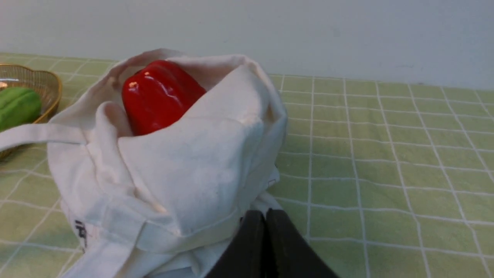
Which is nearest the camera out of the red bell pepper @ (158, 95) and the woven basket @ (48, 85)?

the red bell pepper

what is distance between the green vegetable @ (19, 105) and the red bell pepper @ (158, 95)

about 21.8 cm

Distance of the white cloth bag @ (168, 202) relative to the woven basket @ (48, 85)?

about 36.6 cm

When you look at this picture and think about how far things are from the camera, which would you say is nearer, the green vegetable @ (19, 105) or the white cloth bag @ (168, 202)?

the white cloth bag

